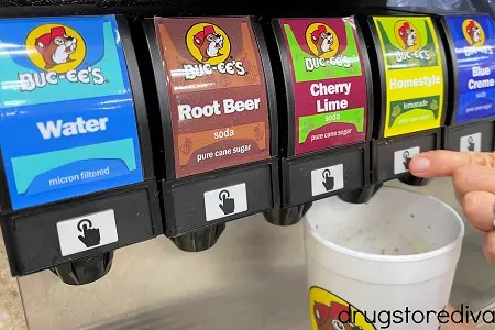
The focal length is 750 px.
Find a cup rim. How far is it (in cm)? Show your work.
Location: (388, 255)
Edge pixels: (310, 235), (463, 234)
Apparent span = √((463 - 310)² + (235 - 234)²) = 153 px
Real span ≈ 12.0 cm
Depth = focal length × real span / apparent span = 750 × 12.0 / 153 = 58.8 cm
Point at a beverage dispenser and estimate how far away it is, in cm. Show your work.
Location: (213, 124)
Edge pixels: (209, 19), (216, 241)
Apparent span = √((216 - 209)² + (241 - 19)²) = 222 px
Real span ≈ 14.2 cm
Depth = focal length × real span / apparent span = 750 × 14.2 / 222 = 48.0 cm
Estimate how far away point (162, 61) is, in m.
0.46
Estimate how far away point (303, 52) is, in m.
0.50
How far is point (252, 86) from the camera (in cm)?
48.6
